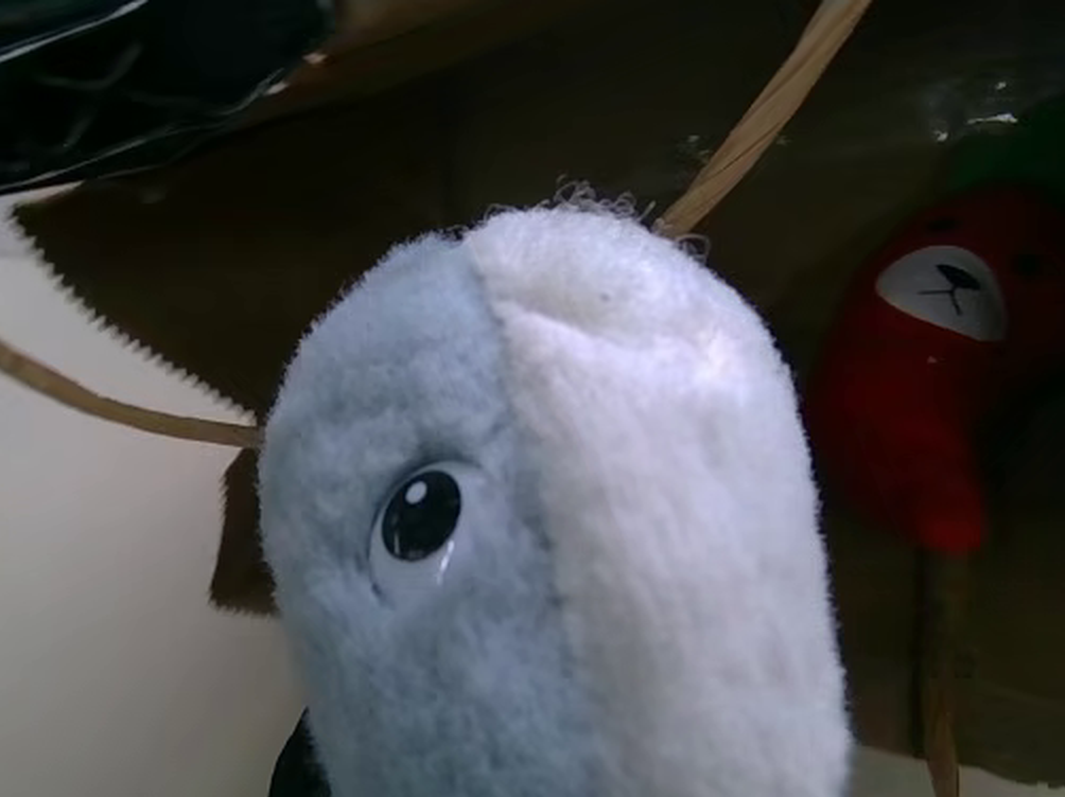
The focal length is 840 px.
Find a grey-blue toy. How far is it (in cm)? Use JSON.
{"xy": [586, 615], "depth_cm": 5.4}
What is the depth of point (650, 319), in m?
0.060
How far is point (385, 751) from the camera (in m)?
0.060
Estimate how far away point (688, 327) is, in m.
0.061
